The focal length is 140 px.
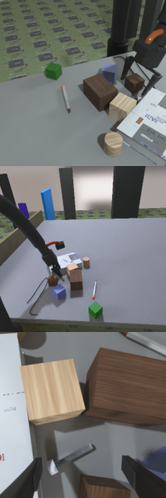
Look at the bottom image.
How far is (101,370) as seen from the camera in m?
0.134

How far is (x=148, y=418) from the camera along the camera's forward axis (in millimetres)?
148

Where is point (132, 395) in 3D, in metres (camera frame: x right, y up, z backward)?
(0.045, 0.018, -0.136)

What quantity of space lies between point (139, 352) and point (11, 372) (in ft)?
0.583

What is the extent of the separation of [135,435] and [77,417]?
7.8cm

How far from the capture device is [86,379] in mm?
186

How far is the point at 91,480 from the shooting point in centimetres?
14.8

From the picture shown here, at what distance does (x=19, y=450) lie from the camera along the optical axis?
0.418ft

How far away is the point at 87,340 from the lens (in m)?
0.199

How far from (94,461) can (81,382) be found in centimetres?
10.0

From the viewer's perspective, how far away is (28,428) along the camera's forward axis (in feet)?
0.433

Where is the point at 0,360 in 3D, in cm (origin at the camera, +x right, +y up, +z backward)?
(-8.2, 5.4, -13.6)

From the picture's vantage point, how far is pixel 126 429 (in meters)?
0.190

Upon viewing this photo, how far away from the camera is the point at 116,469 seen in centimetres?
18.0

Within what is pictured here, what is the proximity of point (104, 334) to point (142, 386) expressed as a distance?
0.113 metres

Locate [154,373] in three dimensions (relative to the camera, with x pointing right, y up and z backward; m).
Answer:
(0.069, 0.040, -0.144)
